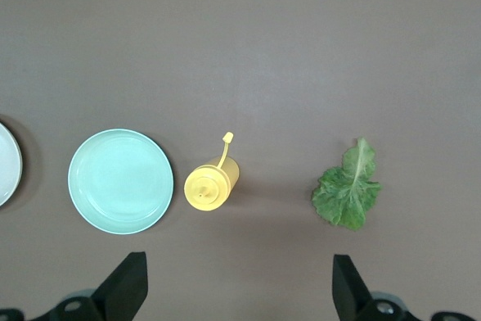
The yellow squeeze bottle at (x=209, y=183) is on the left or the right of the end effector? left
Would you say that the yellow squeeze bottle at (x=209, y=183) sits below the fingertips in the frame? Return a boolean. false
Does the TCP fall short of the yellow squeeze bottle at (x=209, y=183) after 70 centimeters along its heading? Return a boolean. false
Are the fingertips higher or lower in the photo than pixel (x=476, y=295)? higher
